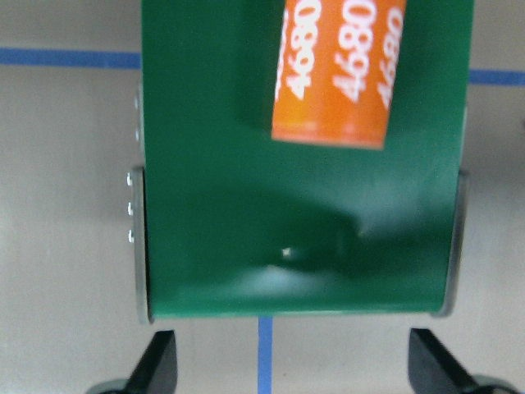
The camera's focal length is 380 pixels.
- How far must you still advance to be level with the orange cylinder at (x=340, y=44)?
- 9 mm
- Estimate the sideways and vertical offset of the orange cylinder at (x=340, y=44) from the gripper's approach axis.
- 18 mm right, 120 mm up
